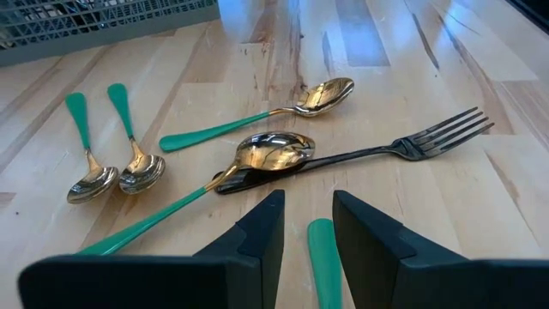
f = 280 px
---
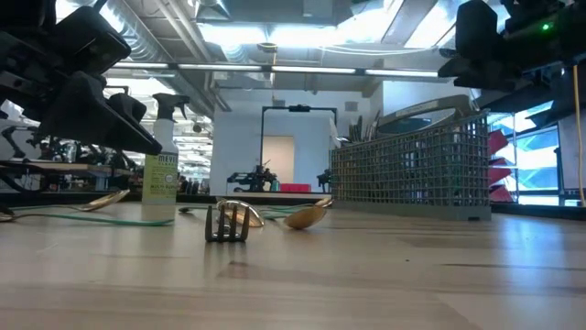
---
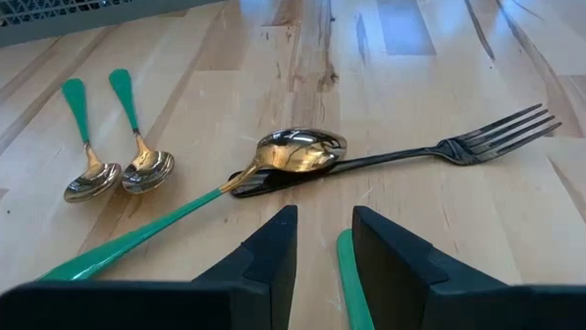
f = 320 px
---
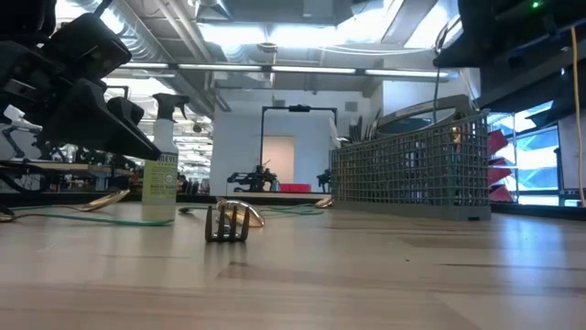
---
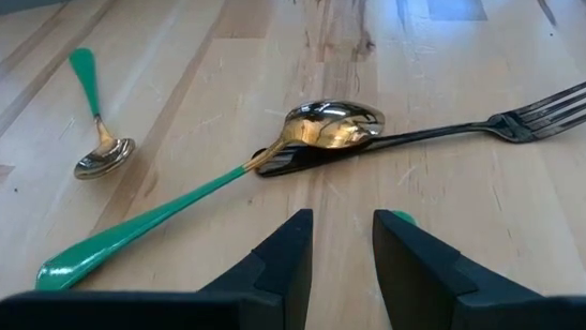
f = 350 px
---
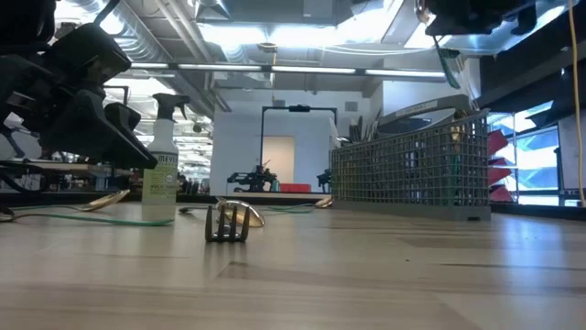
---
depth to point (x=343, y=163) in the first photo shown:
21 cm.
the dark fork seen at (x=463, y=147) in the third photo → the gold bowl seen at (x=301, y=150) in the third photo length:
11 cm.
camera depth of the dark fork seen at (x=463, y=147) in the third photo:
21 cm.
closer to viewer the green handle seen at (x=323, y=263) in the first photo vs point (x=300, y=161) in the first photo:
The green handle seen at (x=323, y=263) in the first photo.
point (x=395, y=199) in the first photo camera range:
19 cm.
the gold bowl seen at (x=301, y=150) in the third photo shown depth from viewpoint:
20 cm.
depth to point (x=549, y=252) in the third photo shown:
16 cm.
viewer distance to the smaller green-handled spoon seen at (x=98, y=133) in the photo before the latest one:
23 cm.
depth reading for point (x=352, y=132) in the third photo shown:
23 cm.
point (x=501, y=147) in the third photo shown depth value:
21 cm.
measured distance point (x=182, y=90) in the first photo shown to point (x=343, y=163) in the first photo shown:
18 cm.
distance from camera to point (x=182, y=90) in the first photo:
28 cm.
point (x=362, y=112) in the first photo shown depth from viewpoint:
25 cm.
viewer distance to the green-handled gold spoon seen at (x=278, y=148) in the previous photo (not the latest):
19 cm.
